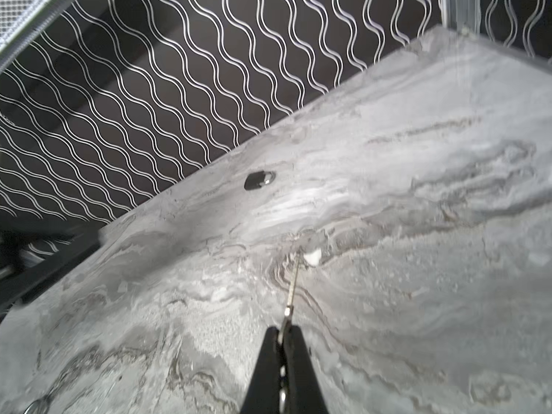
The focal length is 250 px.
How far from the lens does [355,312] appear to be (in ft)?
0.716

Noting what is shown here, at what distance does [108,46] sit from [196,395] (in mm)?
523

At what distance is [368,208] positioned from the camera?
27.0cm

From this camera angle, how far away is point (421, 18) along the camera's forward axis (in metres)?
0.421

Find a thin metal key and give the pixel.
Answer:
(292,287)

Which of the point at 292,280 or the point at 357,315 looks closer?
the point at 357,315

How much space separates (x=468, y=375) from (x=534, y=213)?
12.8cm

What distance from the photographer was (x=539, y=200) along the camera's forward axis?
19.1cm

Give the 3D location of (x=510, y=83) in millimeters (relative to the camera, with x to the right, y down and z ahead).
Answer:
(262, -129, 264)

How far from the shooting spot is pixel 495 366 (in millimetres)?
156

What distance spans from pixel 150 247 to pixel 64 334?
7.81 inches

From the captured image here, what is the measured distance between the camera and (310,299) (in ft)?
0.809

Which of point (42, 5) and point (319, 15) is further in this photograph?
point (319, 15)

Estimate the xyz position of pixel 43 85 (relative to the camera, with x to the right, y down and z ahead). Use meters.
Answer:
(-0.439, -0.216, 0.472)

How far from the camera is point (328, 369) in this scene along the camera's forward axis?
205 mm

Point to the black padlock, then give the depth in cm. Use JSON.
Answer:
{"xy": [258, 180], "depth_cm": 41.3}

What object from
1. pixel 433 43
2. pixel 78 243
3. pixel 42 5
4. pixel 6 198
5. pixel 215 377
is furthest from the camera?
pixel 6 198

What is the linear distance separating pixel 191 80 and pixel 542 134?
1.677 ft

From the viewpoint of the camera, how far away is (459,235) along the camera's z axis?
0.208 meters
